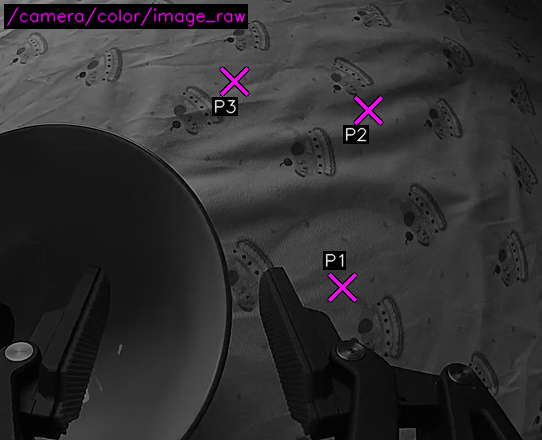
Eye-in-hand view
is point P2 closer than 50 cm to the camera yes
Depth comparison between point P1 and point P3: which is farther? point P3
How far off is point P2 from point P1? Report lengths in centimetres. 12.4 cm
